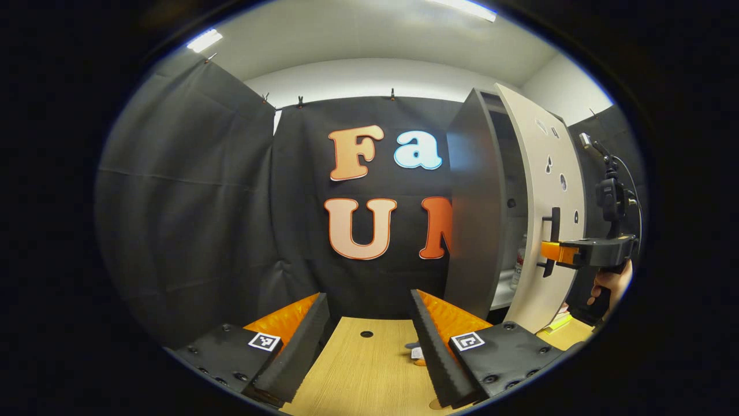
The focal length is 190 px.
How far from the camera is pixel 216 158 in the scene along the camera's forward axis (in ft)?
1.712

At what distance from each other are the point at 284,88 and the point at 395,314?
1.852 metres

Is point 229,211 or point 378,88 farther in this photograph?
point 378,88

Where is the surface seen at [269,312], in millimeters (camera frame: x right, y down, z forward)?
(-451, 536, 644)

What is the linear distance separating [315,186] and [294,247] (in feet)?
1.148

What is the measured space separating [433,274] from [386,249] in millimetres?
260

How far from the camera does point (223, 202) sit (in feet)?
1.820

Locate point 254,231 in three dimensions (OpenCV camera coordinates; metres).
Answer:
(-0.495, 0.105, 0.696)

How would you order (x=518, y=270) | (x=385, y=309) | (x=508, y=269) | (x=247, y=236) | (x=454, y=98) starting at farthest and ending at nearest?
(x=454, y=98), (x=385, y=309), (x=247, y=236), (x=508, y=269), (x=518, y=270)

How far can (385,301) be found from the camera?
794 millimetres

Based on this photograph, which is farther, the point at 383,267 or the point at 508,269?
the point at 383,267

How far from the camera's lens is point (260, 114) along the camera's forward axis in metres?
0.773

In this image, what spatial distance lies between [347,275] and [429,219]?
48.2 cm

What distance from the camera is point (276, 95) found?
100.3cm

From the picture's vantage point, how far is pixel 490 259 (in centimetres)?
34.4

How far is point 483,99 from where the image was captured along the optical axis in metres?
0.345

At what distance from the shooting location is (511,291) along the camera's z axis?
0.361 metres

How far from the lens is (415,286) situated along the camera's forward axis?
770 mm

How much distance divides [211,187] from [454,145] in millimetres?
917

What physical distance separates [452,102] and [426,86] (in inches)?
10.28

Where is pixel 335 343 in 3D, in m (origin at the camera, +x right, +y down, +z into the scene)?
(-0.131, 0.614, 0.560)

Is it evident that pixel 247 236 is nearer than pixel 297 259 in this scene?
Yes

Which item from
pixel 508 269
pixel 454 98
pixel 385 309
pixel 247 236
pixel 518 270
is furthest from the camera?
pixel 454 98
